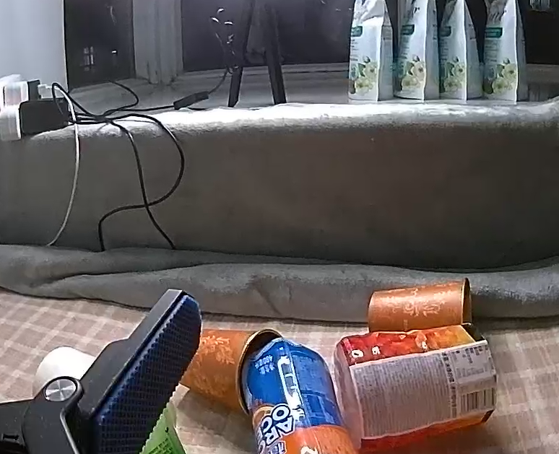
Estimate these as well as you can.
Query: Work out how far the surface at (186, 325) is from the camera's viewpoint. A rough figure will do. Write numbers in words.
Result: Eleven centimetres.
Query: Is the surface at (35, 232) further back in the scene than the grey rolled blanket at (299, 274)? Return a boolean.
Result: True
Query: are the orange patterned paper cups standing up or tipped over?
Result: Both orange patterned cups are tipped over on their sides.
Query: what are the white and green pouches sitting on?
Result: the grey-covered ledge
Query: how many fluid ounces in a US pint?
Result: 16 fluid ounces
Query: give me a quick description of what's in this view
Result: A gripper finger reaches in over a checked cloth with tipped orange cups, a blue and orange can and a red package, while a grey-covered ledge behind holds cables and a row of white and green pouches.
